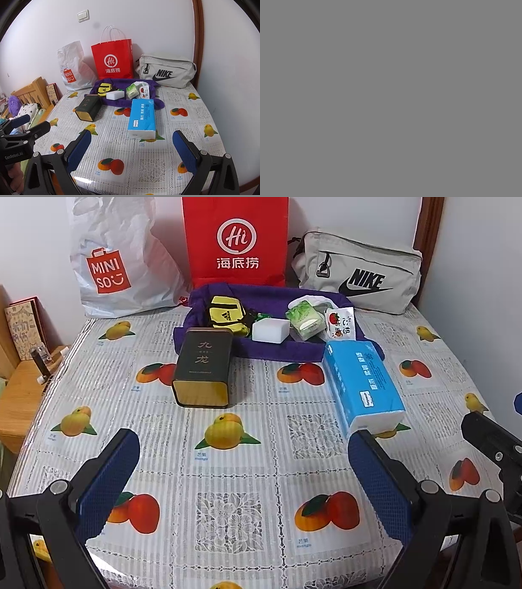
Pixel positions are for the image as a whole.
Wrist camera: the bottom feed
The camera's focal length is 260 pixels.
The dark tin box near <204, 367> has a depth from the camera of 364 mm.
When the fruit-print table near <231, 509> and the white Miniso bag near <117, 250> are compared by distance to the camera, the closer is the fruit-print table.
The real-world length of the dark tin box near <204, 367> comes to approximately 131 mm.
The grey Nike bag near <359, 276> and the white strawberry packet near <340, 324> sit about 180 mm from each other.
